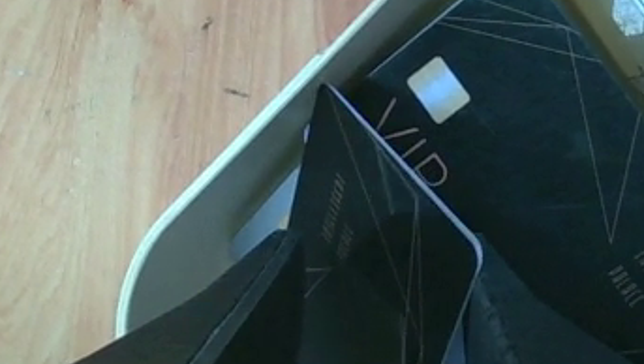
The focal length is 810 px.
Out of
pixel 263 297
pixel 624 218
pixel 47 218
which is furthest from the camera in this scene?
pixel 47 218

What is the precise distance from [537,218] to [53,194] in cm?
13.3

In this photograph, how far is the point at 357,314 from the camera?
5.54 inches

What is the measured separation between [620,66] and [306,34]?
0.256 ft

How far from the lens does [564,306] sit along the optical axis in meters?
0.151

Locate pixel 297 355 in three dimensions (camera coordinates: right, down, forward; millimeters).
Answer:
(-4, 30, 144)

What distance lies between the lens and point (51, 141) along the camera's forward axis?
0.730 ft

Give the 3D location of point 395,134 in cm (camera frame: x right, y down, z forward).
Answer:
(1.5, -1.0, 15.9)

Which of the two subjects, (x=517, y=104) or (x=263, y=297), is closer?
(x=263, y=297)

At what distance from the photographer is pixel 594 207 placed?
0.485ft

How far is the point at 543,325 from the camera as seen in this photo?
97 mm

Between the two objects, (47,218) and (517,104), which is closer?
(517,104)

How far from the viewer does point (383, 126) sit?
0.160 m

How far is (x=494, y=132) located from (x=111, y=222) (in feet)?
0.364

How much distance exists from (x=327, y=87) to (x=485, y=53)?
0.106 feet

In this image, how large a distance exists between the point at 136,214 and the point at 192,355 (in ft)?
0.422

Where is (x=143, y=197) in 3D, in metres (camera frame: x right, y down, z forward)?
(-0.045, 0.004, 0.214)

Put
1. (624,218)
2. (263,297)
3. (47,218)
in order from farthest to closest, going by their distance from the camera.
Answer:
1. (47,218)
2. (624,218)
3. (263,297)

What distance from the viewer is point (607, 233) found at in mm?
147

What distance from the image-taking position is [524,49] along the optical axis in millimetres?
150

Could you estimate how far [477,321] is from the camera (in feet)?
0.361

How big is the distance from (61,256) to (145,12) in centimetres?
6.9
